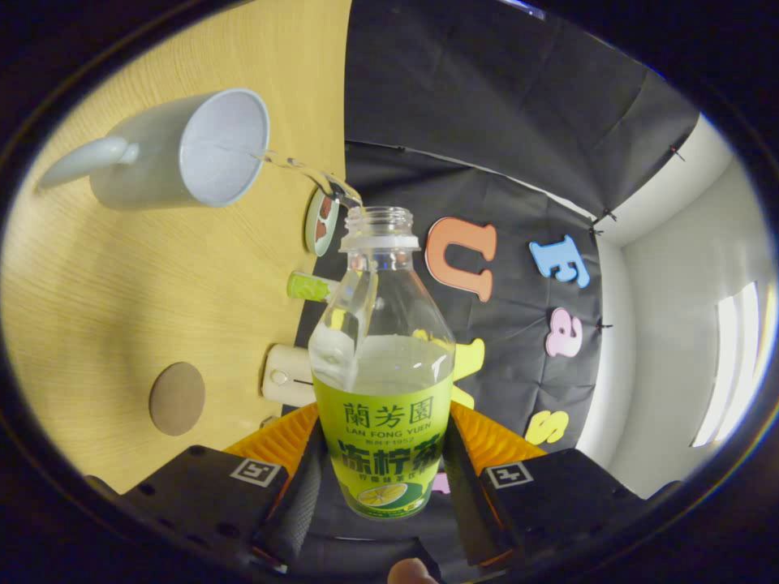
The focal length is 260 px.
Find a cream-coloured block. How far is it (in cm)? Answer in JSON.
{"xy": [285, 375], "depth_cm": 40.9}
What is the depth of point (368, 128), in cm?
77.0
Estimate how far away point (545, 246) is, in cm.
92.6
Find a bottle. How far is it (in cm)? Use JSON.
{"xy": [382, 365], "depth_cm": 8.8}
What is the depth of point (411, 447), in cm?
9.0
